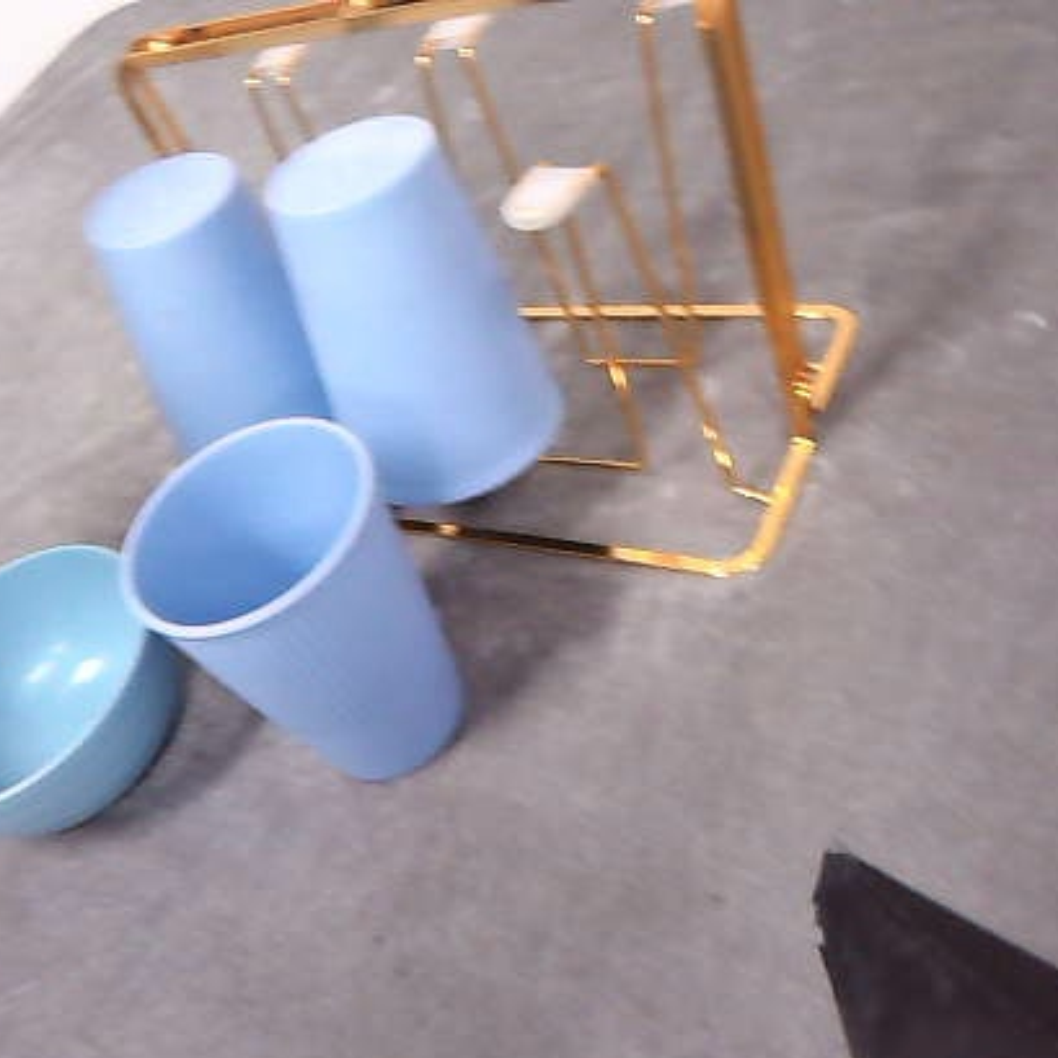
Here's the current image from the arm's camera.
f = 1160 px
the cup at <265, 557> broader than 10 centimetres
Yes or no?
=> No.
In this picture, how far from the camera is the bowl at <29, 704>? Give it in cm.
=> The bowl at <29, 704> sits 48 centimetres from the camera.
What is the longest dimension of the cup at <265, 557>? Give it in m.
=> Tip to tip, the cup at <265, 557> measures about 0.12 metres.
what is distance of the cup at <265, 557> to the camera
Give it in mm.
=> Looking through the camera, the cup at <265, 557> is about 394 millimetres away.
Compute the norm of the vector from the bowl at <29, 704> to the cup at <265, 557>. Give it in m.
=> A string stretched from the bowl at <29, 704> to the cup at <265, 557> would measure 0.15 metres.
